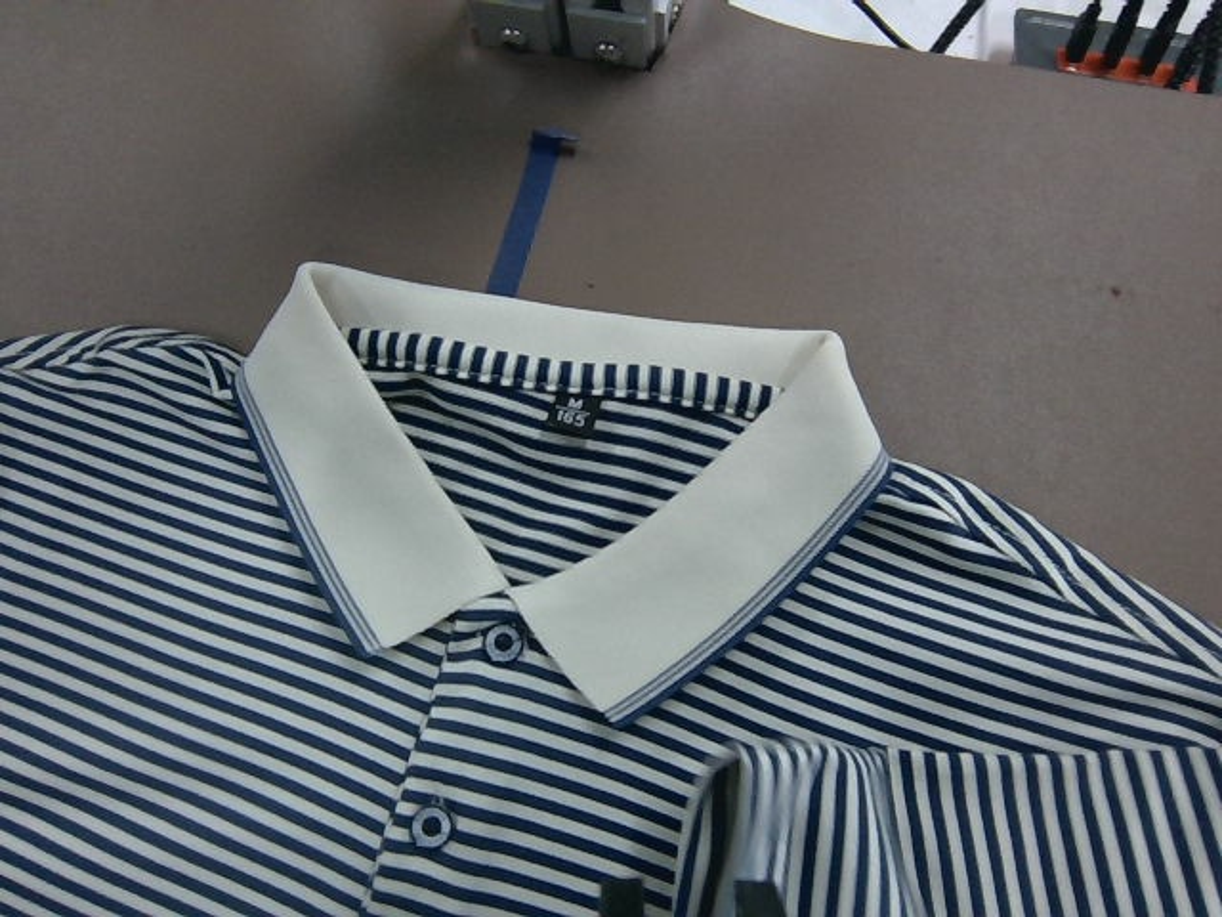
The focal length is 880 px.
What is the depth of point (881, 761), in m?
0.231
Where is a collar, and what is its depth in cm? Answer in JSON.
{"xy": [638, 616], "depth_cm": 24.3}
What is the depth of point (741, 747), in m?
0.227
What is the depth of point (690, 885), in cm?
22.3
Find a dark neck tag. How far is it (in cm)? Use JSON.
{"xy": [575, 411], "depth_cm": 26.2}
